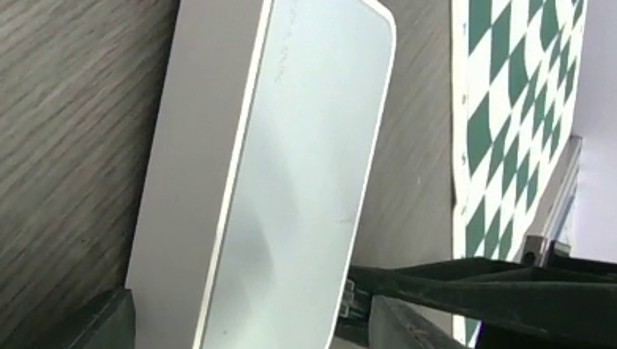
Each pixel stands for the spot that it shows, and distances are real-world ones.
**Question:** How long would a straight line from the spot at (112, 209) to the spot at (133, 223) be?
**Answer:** 0.006 m

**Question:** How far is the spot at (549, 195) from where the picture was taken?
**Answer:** 0.663 m

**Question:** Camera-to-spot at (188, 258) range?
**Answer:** 0.145 m

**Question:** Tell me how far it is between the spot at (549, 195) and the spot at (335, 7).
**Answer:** 0.547 m

